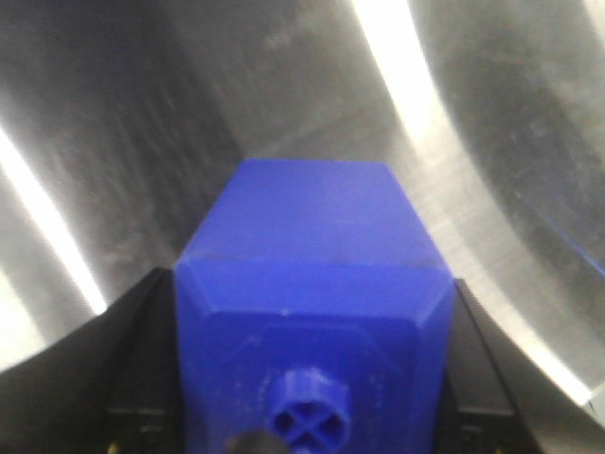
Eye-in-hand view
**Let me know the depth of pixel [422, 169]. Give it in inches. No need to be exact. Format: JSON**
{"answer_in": 9}

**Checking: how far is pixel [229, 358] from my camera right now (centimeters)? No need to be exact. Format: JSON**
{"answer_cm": 8}

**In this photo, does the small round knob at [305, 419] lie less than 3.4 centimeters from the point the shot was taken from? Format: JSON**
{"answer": false}

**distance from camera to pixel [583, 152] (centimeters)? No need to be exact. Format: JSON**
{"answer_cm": 24}

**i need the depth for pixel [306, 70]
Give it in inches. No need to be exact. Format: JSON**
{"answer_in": 9}

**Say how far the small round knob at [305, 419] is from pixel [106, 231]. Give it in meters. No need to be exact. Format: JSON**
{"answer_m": 0.18}

